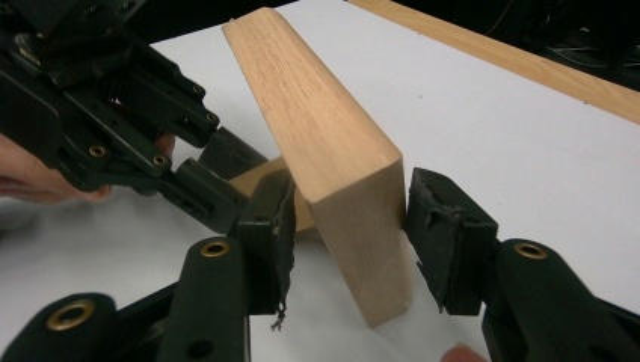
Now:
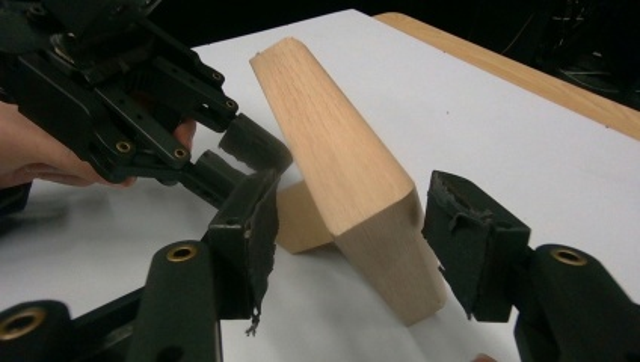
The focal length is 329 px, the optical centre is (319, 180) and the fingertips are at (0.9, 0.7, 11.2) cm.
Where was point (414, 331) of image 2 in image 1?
[381, 330]
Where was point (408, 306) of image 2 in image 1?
[374, 304]
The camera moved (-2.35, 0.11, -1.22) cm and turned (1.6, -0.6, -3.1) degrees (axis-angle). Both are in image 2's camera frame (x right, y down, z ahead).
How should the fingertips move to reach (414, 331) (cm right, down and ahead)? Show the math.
Same point in image 1: (381, 330)
Lens distortion: small
With the camera's turn undone = (381, 330) rotated by (-1.6, 0.6, 3.1) degrees = (377, 345)
Shift in x = 377 - 414 = -37 px
Pixels from centre = 377 - 319 = 58 px
Depth = (focal length * move right - pixels from centre * move ahead) / shift = (329 * (-2.35) - 58 * (-1.22)) / (-37) = (-773.15 - (-70.76)) / (-37) = -702.39 / (-37) = 19.0 cm
Right of the camera = (x - centre x) * depth / focal length = (414 - 319) * 19.0 / 329 = 5.5 cm
Down from the camera = (y - centre y) * depth / focal length = (331 - 180) * 19.0 / 329 = 8.7 cm
Offset = (right, down, depth) - fingertips = (5.5, 8.7, 19.0) - (0.9, 0.7, 11.2) = (4.6, 8.0, 7.8) cm
Between the fingers? no
